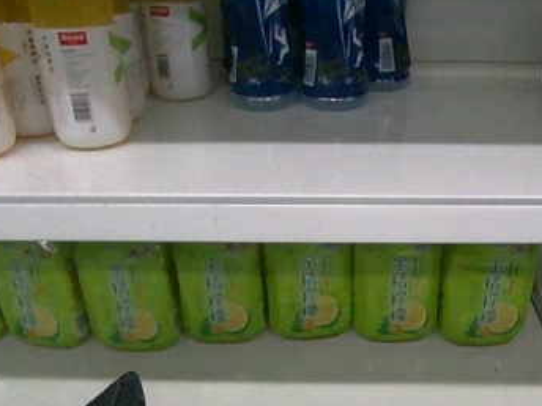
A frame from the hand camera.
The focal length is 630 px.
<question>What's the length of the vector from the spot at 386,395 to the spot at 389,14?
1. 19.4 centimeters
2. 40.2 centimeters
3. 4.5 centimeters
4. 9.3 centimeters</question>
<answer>2</answer>
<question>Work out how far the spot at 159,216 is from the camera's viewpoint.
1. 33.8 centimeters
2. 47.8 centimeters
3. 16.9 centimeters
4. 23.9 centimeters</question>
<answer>2</answer>
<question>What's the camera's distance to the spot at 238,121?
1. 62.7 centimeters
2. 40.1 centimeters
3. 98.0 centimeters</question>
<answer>1</answer>
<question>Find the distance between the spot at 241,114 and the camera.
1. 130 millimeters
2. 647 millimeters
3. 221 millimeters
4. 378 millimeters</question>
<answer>2</answer>
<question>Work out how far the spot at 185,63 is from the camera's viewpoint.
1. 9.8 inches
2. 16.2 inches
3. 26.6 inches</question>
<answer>3</answer>
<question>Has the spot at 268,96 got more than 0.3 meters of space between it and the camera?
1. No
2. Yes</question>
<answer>2</answer>
